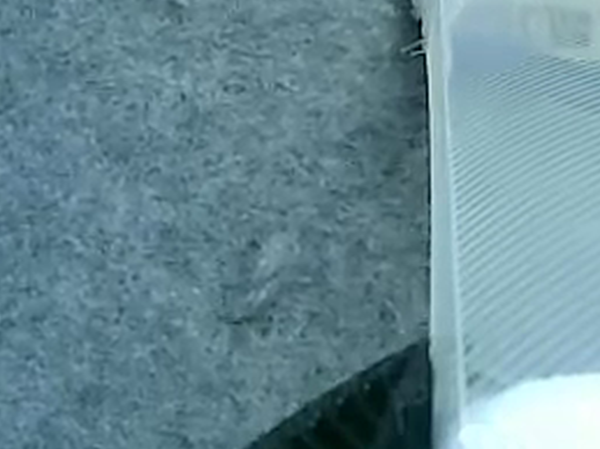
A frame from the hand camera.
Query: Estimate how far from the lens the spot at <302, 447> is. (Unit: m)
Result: about 0.119 meters
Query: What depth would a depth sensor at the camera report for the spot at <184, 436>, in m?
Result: about 0.279 meters
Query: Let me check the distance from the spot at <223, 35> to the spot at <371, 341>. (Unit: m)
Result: about 0.091 meters
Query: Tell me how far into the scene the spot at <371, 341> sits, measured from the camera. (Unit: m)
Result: about 0.274 meters
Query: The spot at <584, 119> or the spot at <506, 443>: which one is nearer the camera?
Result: the spot at <506, 443>
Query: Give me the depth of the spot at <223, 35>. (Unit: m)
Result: about 0.288 meters
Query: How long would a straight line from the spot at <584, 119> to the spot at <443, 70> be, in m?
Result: about 0.037 meters
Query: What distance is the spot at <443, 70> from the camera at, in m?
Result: about 0.259 meters
